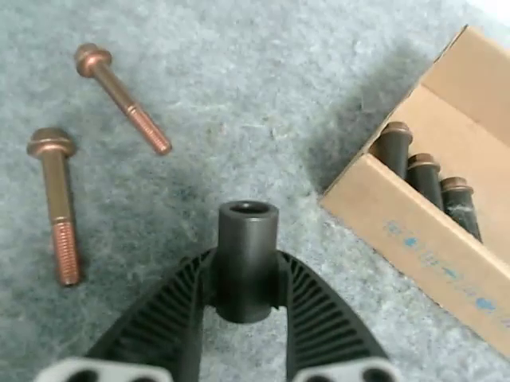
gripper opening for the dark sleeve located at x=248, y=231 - 23mm.
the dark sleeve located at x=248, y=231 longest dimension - 40mm.
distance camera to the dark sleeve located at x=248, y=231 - 110mm.
